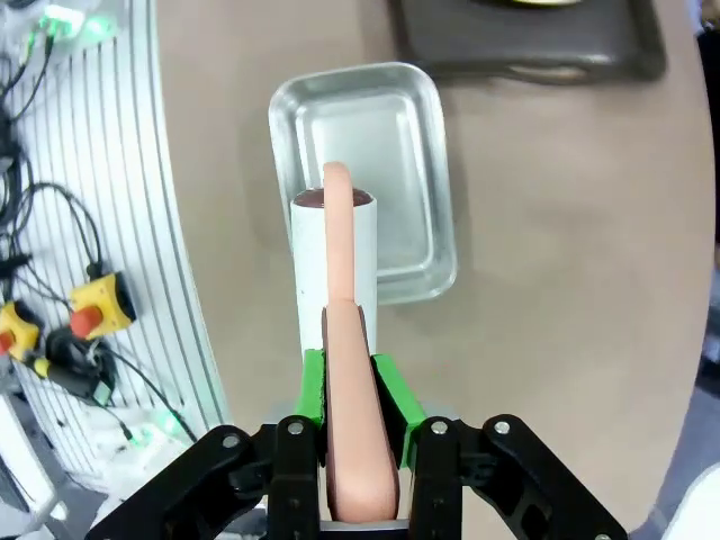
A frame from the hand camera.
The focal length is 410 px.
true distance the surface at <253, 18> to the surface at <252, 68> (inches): 2.0
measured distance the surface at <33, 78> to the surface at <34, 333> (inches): 16.9
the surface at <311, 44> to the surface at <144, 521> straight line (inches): 14.4
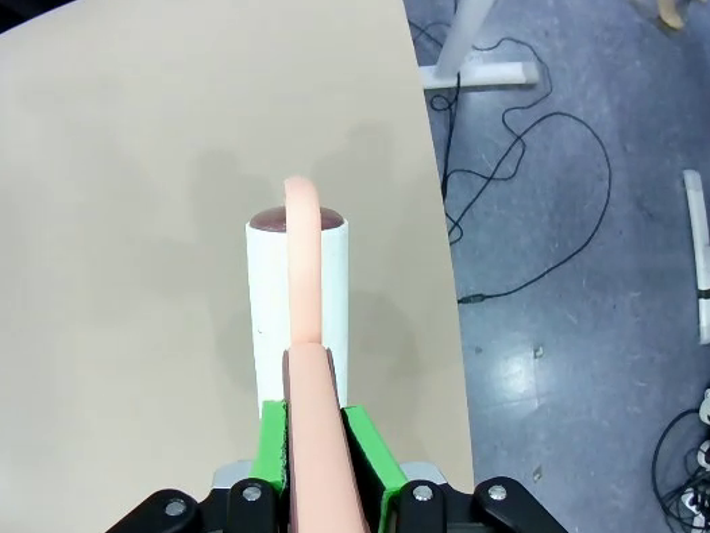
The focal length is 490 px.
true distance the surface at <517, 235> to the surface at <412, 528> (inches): 47.1
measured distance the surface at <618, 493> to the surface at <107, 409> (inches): 56.8
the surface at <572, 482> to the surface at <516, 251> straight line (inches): 26.7
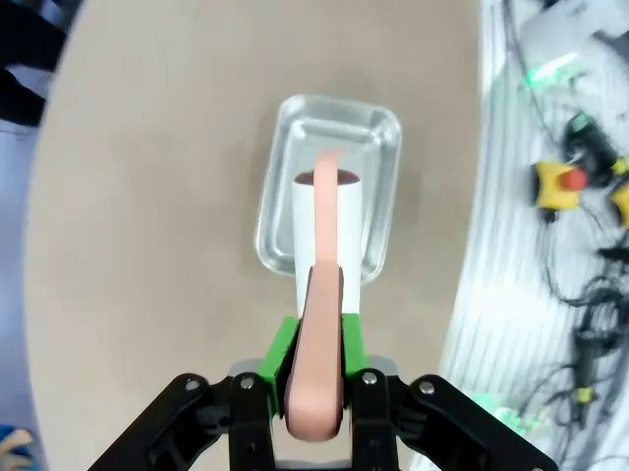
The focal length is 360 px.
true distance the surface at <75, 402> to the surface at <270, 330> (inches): 13.0
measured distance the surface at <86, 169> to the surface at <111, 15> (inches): 9.2
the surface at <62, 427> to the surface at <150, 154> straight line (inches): 17.6
